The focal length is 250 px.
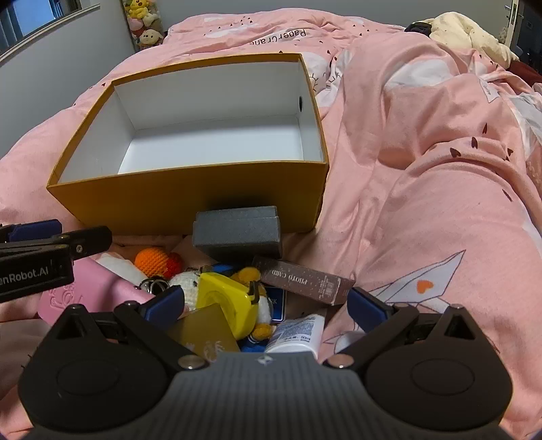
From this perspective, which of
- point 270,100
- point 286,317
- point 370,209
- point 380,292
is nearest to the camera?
point 380,292

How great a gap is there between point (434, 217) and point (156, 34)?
2.22m

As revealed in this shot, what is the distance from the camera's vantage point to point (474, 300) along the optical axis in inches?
4.13

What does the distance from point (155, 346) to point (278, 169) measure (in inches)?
6.13

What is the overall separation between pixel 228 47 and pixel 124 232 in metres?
0.62

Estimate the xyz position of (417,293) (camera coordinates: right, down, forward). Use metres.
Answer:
(0.094, 0.041, 0.136)

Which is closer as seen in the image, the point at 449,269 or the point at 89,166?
the point at 449,269

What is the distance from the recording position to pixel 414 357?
0.169 ft

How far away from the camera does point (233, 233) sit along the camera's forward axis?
206 millimetres

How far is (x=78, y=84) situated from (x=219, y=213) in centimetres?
169.3

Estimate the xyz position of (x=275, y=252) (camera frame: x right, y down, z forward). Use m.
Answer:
(0.007, 0.022, 0.228)

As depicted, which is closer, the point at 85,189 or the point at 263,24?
the point at 85,189

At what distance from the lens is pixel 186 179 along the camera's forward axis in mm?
196

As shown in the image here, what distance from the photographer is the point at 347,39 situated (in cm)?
60.6

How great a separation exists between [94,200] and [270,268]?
0.19m

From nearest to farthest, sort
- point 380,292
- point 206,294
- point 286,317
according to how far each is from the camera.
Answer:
1. point 380,292
2. point 206,294
3. point 286,317

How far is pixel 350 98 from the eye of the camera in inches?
13.35

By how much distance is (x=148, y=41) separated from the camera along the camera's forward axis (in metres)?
1.43

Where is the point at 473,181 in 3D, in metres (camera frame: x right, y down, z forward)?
(0.172, -0.039, 0.157)

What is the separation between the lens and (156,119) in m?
0.38

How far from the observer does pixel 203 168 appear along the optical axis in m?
0.19

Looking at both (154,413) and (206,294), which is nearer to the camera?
(154,413)

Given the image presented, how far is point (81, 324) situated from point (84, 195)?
20.0 cm
